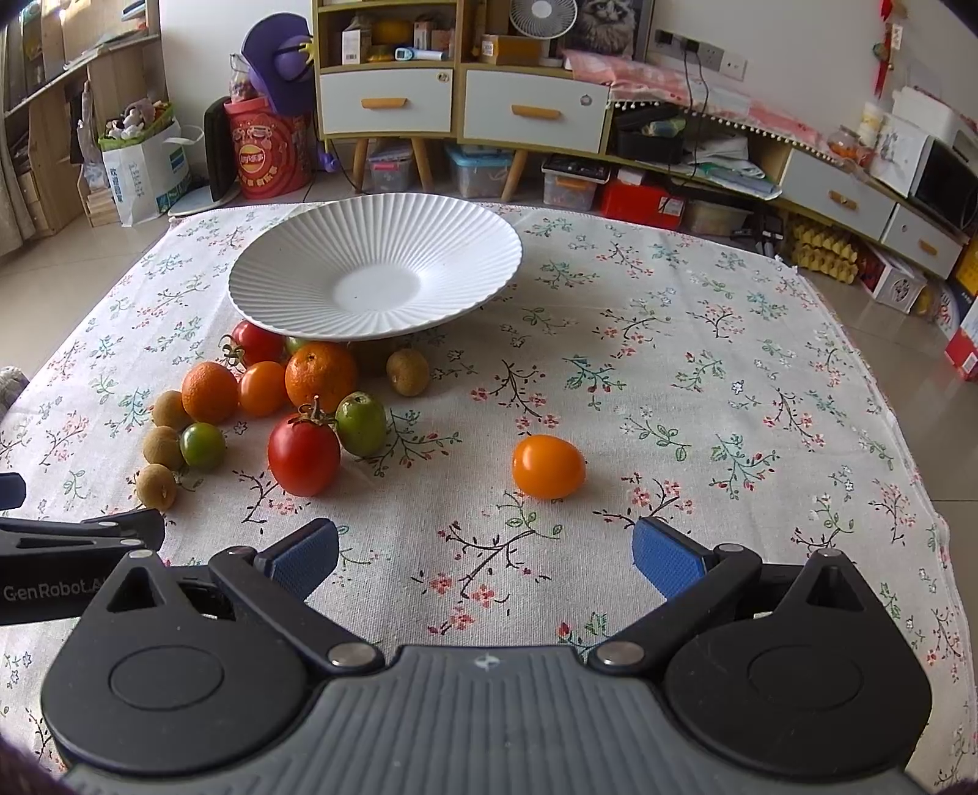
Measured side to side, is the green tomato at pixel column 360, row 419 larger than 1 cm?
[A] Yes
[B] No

A

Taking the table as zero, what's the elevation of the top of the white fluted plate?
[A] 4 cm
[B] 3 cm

A

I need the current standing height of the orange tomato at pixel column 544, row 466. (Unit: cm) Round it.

2 cm

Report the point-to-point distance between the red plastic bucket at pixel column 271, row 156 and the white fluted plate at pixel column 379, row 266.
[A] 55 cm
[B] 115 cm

B

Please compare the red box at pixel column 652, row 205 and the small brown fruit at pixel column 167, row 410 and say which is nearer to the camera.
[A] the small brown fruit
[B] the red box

A

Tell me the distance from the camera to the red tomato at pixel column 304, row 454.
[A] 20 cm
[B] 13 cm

A

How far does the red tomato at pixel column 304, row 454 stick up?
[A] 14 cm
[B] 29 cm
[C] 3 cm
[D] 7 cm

C

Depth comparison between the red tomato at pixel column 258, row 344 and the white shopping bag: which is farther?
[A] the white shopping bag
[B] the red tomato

A

